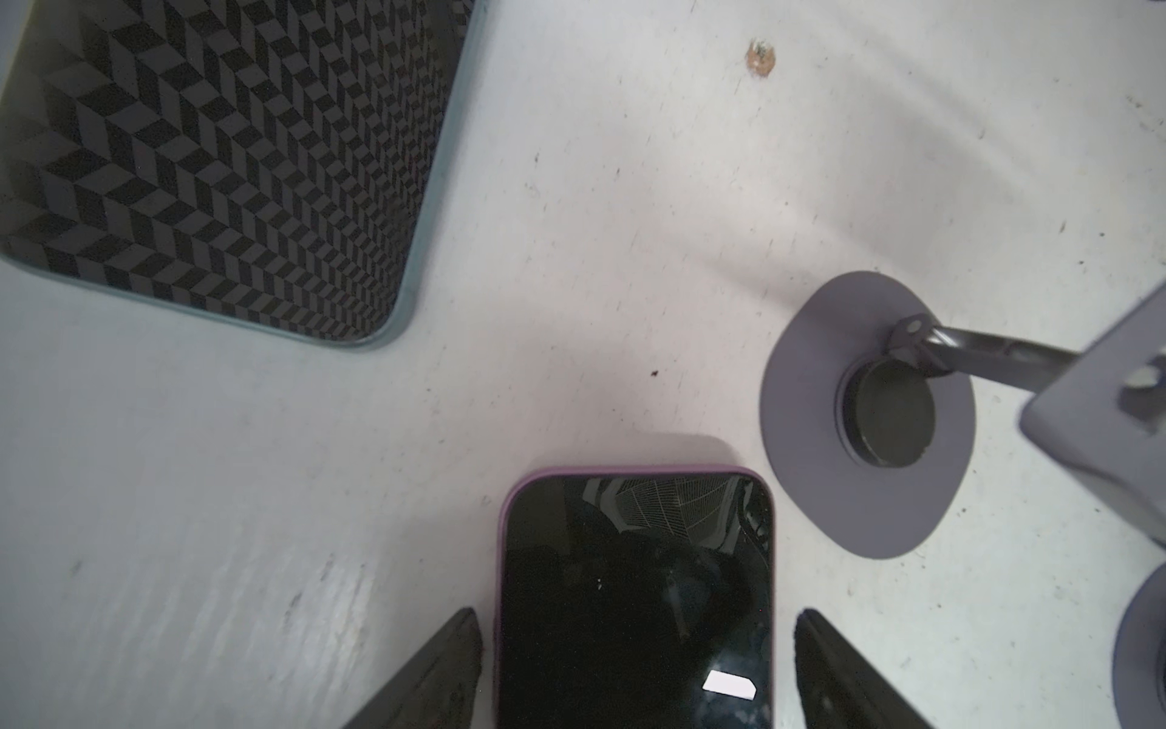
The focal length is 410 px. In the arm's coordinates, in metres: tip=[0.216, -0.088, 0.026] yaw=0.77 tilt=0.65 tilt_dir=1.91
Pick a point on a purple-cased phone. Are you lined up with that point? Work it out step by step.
Purple-cased phone: at (636, 600)
Where the gripper would land, going straight down: (608, 607)
Offset right in the picture ≈ 0.007 m
Offset up in the picture ≈ 0.000 m
Picture right, in the arm's axes = (cos(yaw), sin(yaw)) = (cos(0.77), sin(0.77)) = (0.718, 0.696)
Picture up, in the arm's axes = (-sin(yaw), cos(yaw)) = (-0.696, 0.718)
Move = offset right × picture right + offset up × picture up = 0.007 × (0.718, 0.696) + 0.000 × (-0.696, 0.718) = (0.005, 0.005) m
Target = tip + move = (0.216, -0.088) + (0.005, 0.005) = (0.221, -0.083) m
Distance to move = √(0.005² + 0.005²) = 0.007 m
Lined up (within 0.02 m)? 0.007 < 0.02, so yes
